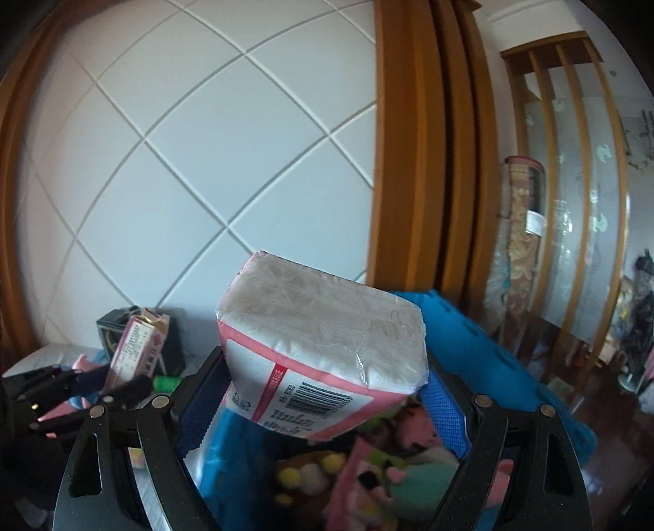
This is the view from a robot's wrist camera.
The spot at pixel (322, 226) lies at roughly 756mm from the camera.
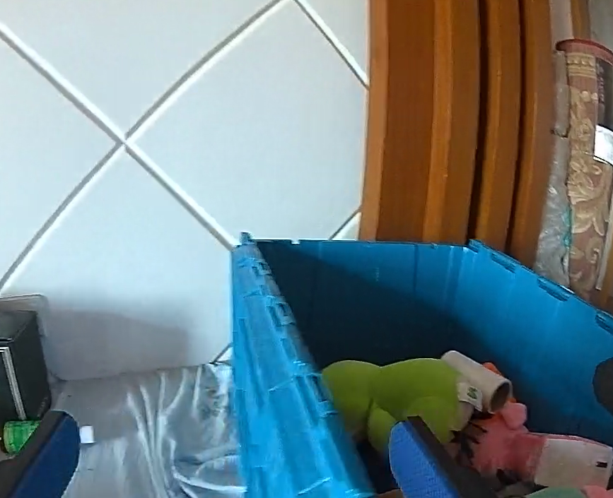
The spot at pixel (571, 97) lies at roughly 957mm from the camera.
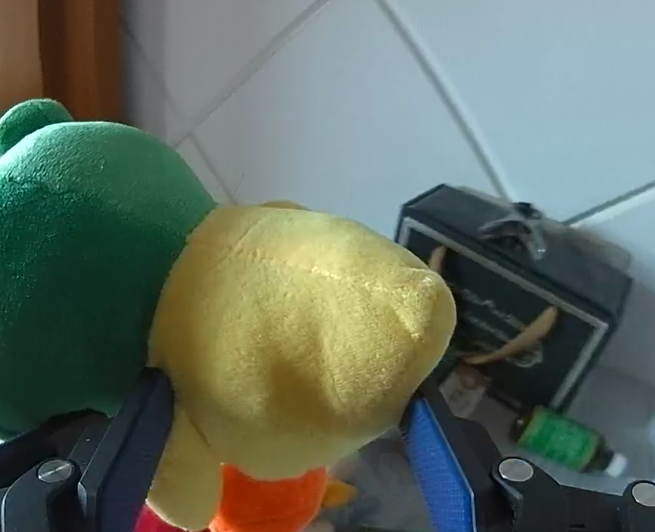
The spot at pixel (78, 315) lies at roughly 103mm from the camera.
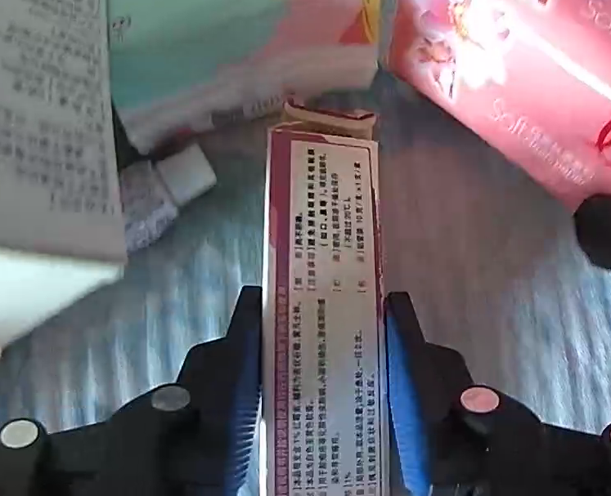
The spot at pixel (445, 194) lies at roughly 139mm from the camera.
